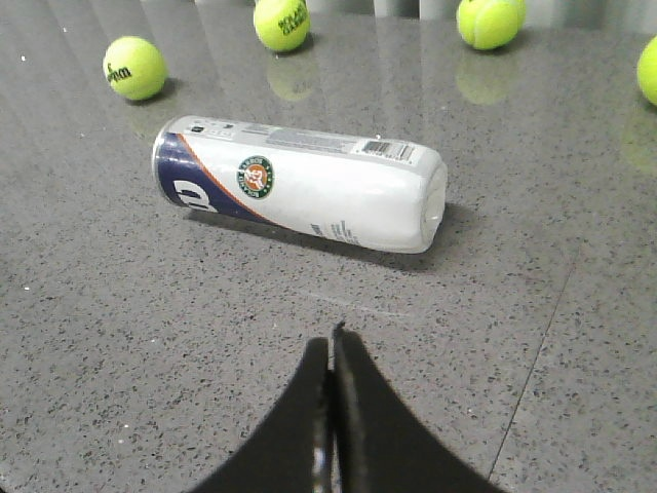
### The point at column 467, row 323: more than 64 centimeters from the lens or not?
No

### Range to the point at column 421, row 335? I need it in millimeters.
296 millimeters

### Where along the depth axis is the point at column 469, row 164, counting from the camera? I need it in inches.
16.2 inches

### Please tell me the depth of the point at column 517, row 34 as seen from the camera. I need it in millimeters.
580 millimeters

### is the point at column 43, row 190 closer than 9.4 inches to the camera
No

